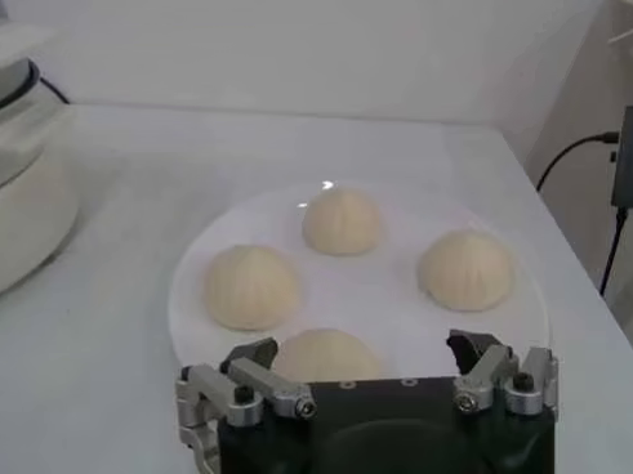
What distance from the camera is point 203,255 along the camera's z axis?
15.81 inches

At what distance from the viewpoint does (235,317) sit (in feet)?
1.137

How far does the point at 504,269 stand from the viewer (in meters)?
0.360

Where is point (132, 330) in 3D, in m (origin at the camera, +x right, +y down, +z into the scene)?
(-0.150, 0.076, 0.353)

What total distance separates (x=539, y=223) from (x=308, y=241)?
0.874 ft

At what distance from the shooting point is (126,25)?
647 mm

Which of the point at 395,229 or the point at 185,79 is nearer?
the point at 395,229

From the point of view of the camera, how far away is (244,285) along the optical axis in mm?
357

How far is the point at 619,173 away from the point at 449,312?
0.950ft

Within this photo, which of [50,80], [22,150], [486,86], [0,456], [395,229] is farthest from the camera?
[50,80]

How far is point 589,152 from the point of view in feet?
1.967

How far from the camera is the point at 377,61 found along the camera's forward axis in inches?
25.28

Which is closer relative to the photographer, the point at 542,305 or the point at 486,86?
the point at 542,305

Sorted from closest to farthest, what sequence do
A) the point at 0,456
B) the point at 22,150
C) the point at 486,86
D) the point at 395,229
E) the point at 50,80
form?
1. the point at 0,456
2. the point at 22,150
3. the point at 395,229
4. the point at 486,86
5. the point at 50,80

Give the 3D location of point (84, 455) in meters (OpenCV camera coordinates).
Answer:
(-0.145, 0.136, 0.269)

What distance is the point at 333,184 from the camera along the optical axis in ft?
1.680

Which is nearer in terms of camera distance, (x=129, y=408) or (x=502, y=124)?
(x=129, y=408)

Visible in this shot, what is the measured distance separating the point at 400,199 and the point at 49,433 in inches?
15.15

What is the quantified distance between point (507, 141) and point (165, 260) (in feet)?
1.873

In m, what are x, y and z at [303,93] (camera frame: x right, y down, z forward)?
(-0.020, -0.231, 0.688)

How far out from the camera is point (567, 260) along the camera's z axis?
0.422m

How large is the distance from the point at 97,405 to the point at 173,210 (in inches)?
9.65

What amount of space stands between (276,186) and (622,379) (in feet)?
1.324
